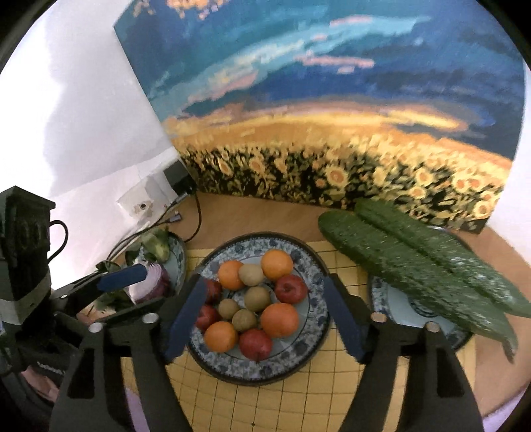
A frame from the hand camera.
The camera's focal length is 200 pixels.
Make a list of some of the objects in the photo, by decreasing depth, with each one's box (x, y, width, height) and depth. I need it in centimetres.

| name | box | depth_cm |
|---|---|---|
| white wall socket | [117, 175, 57, 47] | 36.0 |
| black power adapter | [164, 160, 33, 37] | 31.9 |
| green vegetable | [142, 229, 28, 34] | 28.5 |
| red apple | [205, 279, 17, 25] | 21.6 |
| orange fruit | [217, 260, 28, 31] | 21.5 |
| orange fruit | [261, 249, 32, 32] | 20.5 |
| red apple | [195, 304, 26, 29] | 19.4 |
| brown kiwi | [244, 286, 27, 26] | 19.4 |
| brown kiwi | [232, 309, 26, 24] | 18.3 |
| red apple | [274, 274, 34, 30] | 18.3 |
| orange fruit | [203, 321, 35, 32] | 17.2 |
| orange fruit | [260, 303, 39, 35] | 16.5 |
| blue floral plate | [189, 232, 141, 153] | 16.4 |
| red apple | [239, 328, 34, 34] | 15.9 |
| blue floral plate | [367, 226, 105, 125] | 15.4 |

